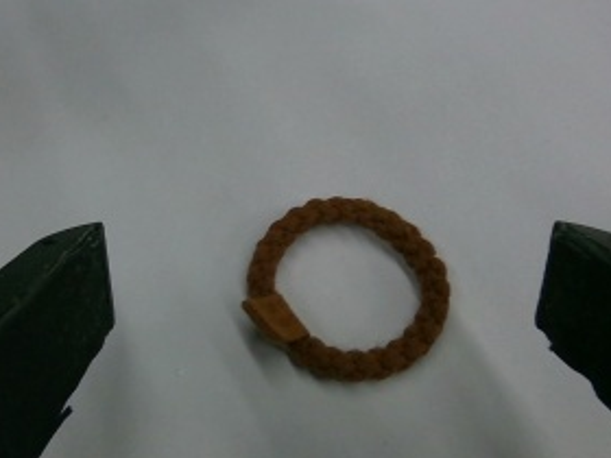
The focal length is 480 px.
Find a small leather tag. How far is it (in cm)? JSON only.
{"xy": [269, 310], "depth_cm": 12.2}
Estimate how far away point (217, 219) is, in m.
0.14
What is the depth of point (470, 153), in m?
0.15
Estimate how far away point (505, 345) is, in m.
0.12
